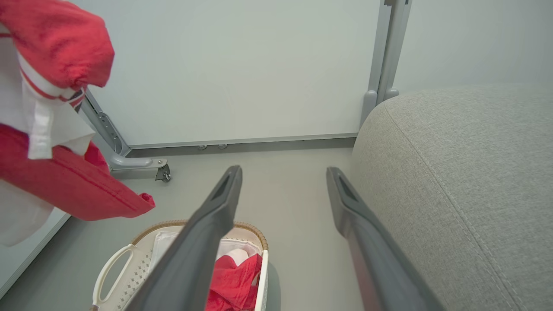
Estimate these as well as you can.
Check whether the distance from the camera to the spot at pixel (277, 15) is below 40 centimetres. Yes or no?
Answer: No
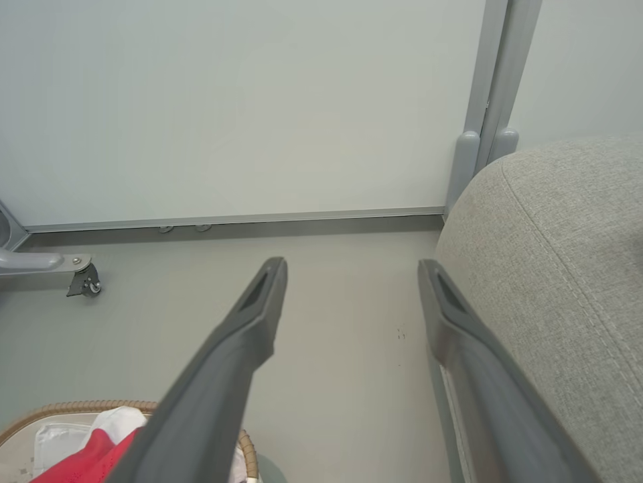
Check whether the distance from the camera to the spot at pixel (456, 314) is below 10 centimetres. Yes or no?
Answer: Yes
